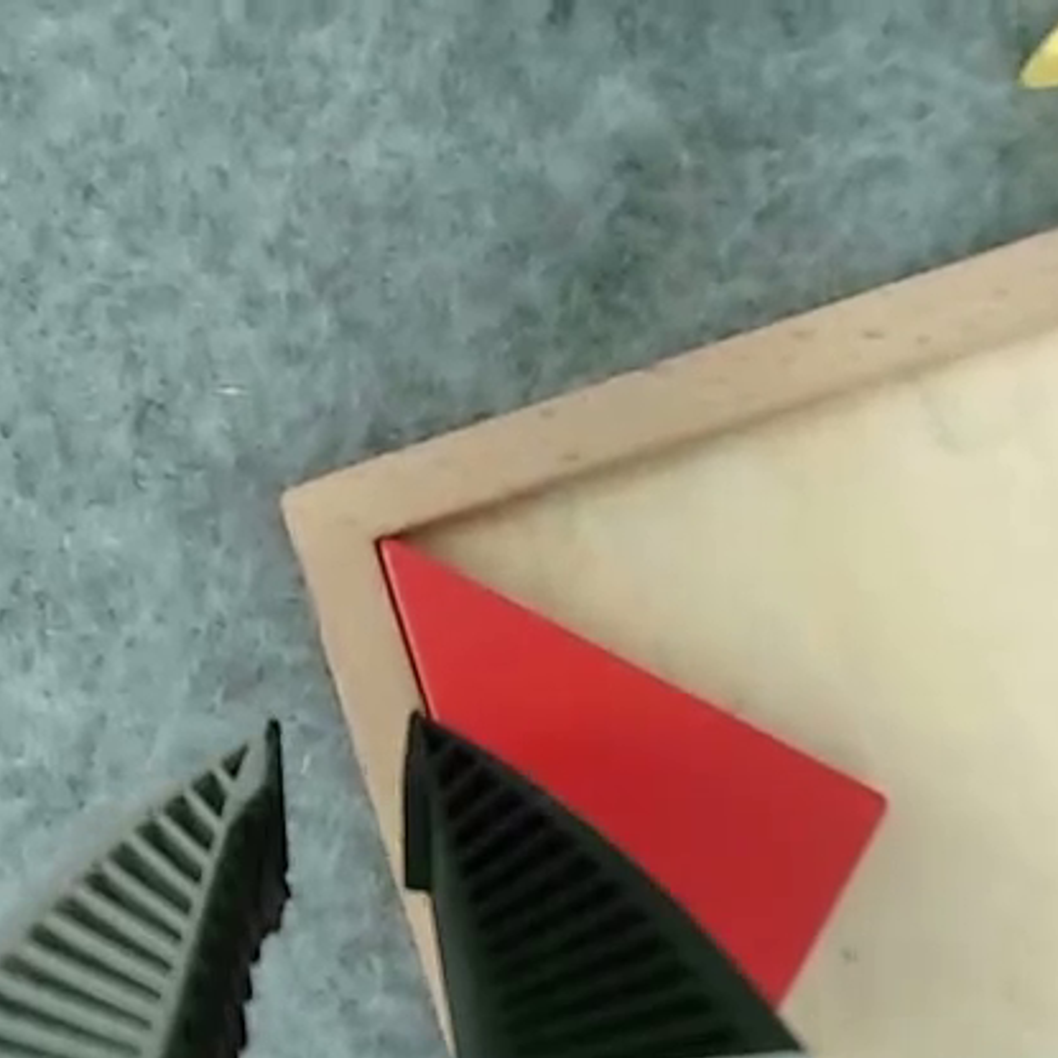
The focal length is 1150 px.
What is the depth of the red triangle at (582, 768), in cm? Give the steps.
Actual span ≈ 5.5 cm
Edge pixels: (421, 683), (833, 901)
Span in pixels = √((833 - 421)² + (901 - 683)²) = 466 px
Distance from the camera = focal length · actual span / span in pixels = 1150 · 5.5 / 466 = 13.6 cm
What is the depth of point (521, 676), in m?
0.142
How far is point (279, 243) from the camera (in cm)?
15.9
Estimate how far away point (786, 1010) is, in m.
0.144
